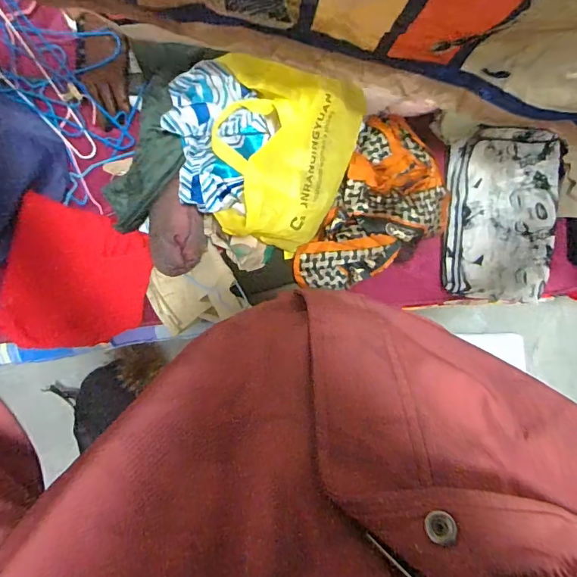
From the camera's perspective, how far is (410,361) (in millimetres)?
266

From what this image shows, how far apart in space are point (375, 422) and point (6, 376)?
128.6 cm

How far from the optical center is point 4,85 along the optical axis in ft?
2.95

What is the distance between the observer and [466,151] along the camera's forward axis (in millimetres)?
918

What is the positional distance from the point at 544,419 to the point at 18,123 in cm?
103.2

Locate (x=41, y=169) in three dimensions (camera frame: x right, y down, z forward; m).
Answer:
(-0.501, -0.242, 0.868)

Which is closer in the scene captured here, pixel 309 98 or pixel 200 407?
pixel 200 407

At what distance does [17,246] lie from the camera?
853 mm

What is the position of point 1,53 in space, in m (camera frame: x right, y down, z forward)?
(-0.601, -0.493, 0.898)

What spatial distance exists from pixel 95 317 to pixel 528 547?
2.879ft

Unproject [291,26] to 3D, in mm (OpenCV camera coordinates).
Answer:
(4, -348, 569)

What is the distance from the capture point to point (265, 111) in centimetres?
72.9

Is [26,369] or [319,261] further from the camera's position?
[26,369]

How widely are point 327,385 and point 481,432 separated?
9.1 centimetres

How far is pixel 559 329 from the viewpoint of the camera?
138.7 cm

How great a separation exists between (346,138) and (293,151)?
4.54 inches

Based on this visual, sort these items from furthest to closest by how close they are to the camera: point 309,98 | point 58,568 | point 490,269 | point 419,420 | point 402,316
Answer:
point 490,269 > point 309,98 > point 402,316 > point 419,420 > point 58,568

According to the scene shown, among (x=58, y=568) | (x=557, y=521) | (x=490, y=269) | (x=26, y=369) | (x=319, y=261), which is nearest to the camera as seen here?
(x=58, y=568)

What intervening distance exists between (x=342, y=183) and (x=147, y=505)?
73.1 centimetres

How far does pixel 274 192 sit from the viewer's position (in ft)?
2.39

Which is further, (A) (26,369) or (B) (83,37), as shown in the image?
(A) (26,369)

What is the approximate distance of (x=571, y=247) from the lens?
0.95 meters

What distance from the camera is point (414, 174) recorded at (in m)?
0.82
